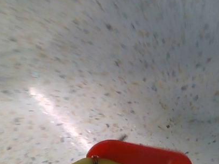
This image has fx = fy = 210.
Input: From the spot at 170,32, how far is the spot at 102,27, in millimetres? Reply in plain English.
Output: The 3D distance between the spot at 170,32 and the spot at 102,27 comes to 44 mm.
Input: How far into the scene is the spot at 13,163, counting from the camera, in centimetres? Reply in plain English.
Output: The z-distance from the camera to the spot at 13,163 is 16.0 cm.
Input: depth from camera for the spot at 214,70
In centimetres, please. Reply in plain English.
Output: The spot at 214,70 is at a depth of 13.6 cm.
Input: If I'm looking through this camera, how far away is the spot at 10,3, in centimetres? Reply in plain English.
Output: The distance from the camera to the spot at 10,3 is 14.7 cm.
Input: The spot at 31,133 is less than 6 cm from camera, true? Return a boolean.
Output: false
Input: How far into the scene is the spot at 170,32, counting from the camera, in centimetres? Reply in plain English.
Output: The depth of the spot at 170,32 is 13.7 cm.
